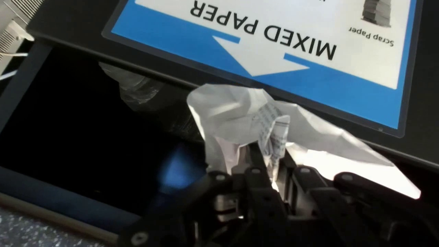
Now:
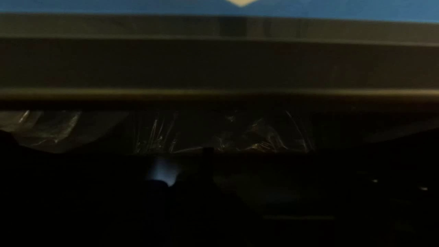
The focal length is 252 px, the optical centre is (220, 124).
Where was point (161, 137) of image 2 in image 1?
[190, 126]
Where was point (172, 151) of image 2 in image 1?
[194, 139]
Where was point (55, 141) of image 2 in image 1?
[138, 103]
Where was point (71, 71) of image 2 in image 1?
[195, 78]
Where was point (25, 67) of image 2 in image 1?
[183, 74]
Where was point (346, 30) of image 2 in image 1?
[281, 92]
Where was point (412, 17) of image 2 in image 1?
[305, 95]
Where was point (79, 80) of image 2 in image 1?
[197, 82]
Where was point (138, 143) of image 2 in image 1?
[174, 125]
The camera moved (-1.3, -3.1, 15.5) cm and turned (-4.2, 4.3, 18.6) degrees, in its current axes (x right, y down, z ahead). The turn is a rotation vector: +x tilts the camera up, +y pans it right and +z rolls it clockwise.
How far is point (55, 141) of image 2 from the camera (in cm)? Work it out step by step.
Same point in image 1: (138, 103)
Lens distortion: small
With the camera's turn undone = (138, 103) rotated by (4.2, -4.3, -18.6) degrees = (111, 115)
Disparity in x = 111 − 55 = 56 px
Pixels from centre = 111 − 220 = -109 px
Depth = (focal length × move right − pixels from centre × move ahead) / disparity = (252 × (-1.3) − (-109) × 15.5) / 56 = (-327.6 − (-1689.5)) / 56 = 1361.9 / 56 = 24.3 cm
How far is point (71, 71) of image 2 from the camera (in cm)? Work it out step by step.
Same point in image 1: (195, 78)
Lens distortion: small
With the camera's turn undone = (195, 78) rotated by (4.2, -4.3, -18.6) degrees = (159, 72)
Disparity in x = 159 − 71 = 88 px
Pixels from centre = 159 − 220 = -61 px
Depth = (focal length × move right − pixels from centre × move ahead) / disparity = (252 × (-1.3) − (-61) × 15.5) / 88 = (-327.6 − (-945.5)) / 88 = 617.9 / 88 = 7.0 cm
